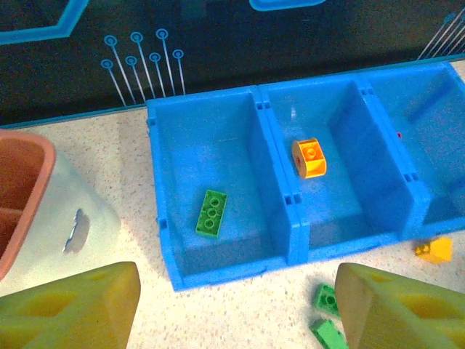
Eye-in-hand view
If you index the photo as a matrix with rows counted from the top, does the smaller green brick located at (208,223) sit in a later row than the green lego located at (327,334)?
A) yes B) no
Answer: B)
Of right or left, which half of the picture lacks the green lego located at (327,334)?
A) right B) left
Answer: B)
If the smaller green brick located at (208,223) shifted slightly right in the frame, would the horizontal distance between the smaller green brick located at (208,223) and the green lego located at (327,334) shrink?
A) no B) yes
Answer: B)
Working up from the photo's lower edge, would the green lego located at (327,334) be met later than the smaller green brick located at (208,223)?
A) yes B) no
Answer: B)
